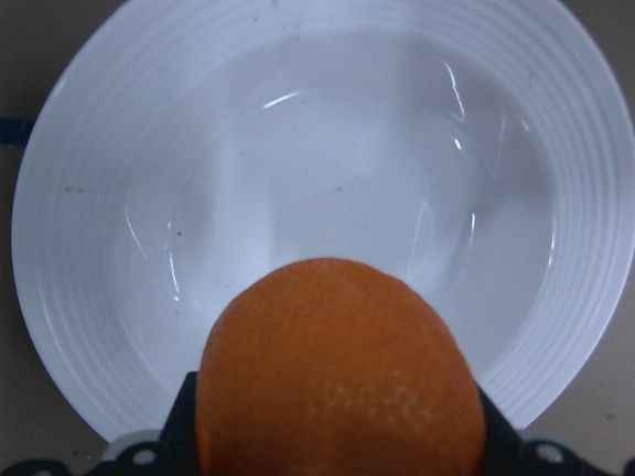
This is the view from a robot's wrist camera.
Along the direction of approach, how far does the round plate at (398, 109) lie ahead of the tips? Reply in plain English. The remaining forward travel before the fingers are even with the round plate at (398, 109) is 3 centimetres.
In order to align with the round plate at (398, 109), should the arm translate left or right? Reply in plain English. To grasp the round plate at (398, 109), the jaws have to slide right.
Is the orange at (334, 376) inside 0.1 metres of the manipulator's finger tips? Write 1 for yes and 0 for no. 1
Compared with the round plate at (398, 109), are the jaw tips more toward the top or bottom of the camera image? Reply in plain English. The jaw tips are nearer the bottom of the camera image than the round plate at (398, 109).
